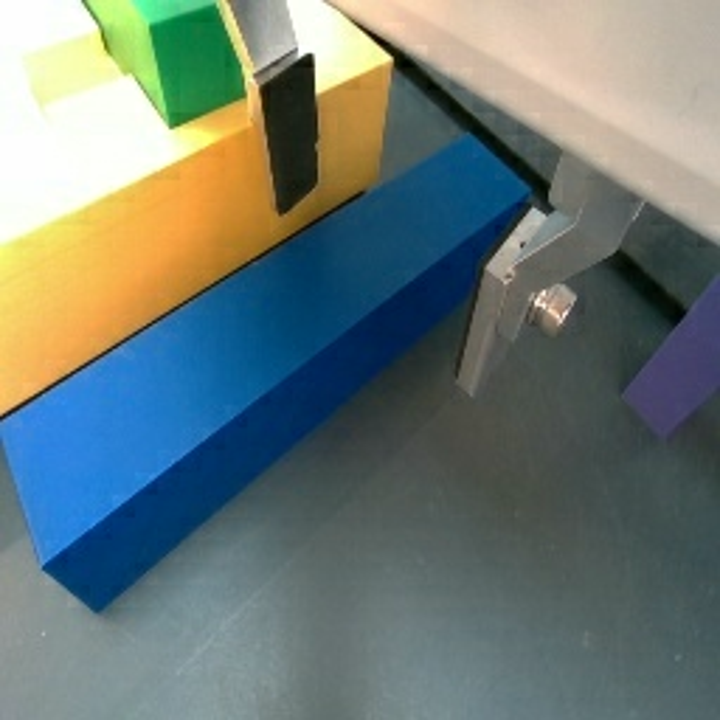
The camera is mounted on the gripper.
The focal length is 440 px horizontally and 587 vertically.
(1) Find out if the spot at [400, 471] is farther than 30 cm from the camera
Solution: no
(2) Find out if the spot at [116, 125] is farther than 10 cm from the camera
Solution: yes
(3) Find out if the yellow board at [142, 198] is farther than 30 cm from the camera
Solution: no
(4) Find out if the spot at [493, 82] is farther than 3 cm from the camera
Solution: yes
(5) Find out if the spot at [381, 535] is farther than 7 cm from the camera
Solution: yes
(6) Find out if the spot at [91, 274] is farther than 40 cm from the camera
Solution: no
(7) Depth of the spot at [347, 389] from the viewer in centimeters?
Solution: 17.0 cm
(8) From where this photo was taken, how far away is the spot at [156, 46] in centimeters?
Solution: 14.1 cm
